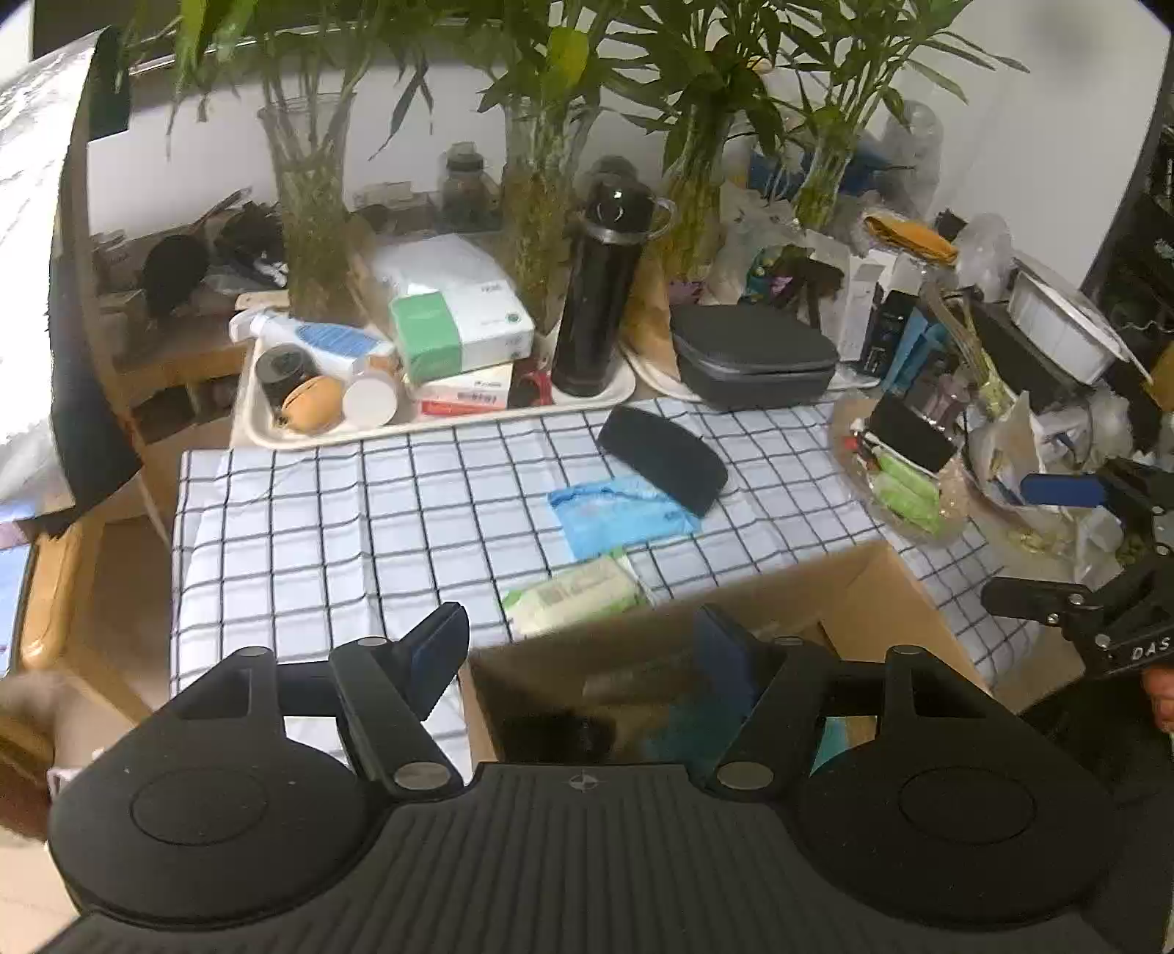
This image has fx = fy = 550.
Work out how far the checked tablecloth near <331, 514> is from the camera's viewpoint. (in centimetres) Approx. 43.6 cm
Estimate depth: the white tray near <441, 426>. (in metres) Approx. 0.515 m
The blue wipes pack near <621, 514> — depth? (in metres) Approx. 0.479 m
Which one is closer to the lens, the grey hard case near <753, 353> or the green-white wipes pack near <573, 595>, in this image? The green-white wipes pack
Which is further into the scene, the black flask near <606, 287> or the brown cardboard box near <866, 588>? The black flask
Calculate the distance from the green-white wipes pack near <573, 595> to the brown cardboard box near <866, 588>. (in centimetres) Approx. 21.4 cm
